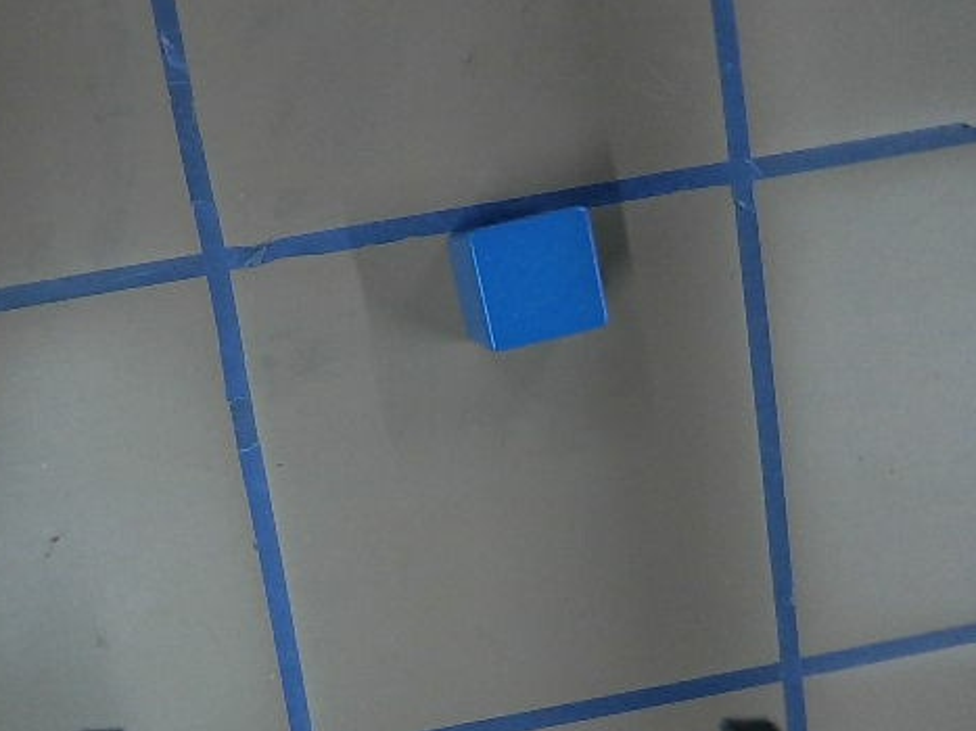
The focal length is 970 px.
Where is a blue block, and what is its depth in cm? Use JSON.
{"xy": [529, 272], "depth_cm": 38.7}
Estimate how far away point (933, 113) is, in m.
0.44
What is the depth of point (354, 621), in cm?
45.5
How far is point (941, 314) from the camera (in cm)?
45.1
